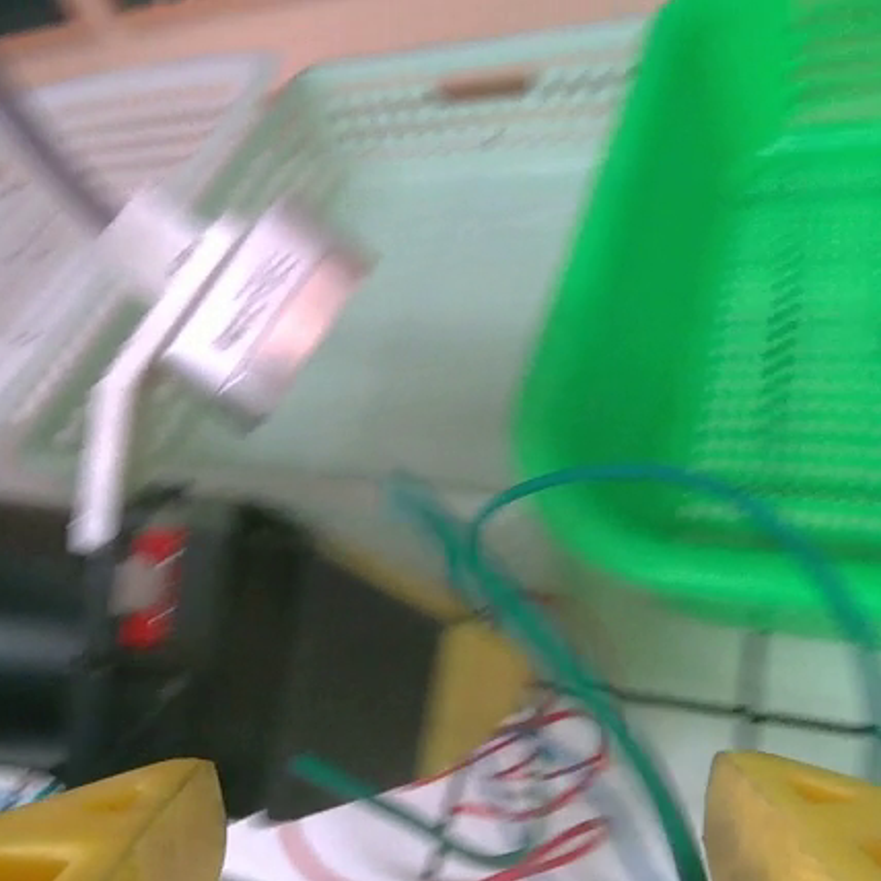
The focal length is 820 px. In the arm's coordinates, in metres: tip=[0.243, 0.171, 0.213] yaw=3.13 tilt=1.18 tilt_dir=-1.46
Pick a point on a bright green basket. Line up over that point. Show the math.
Bright green basket: pixel (830, 299)
Where the gripper would land: below the image
Offset right in the image ≈ 0.134 m
Offset up in the image ≈ 0.291 m
Image right, in the arm's axes = (cos(yaw), sin(yaw)) = (cos(3.13), sin(3.13)) = (-1.000, 0.012)
Image up, in the arm's axes = (-sin(yaw), cos(yaw)) = (-0.012, -1.000)
Move = offset right · image right + offset up · image up = 0.134 · (-1.000, 0.012) + 0.291 · (-0.012, -1.000) = (-0.137, -0.289) m
Goal = tip + move = (0.243, 0.171) + (-0.137, -0.289) = (0.106, -0.118) m
Distance to move = √((-0.137)² + (-0.289)²) = 0.320 m
Already lined up (within 0.02 m)? 0.320 ≥ 0.02, so no
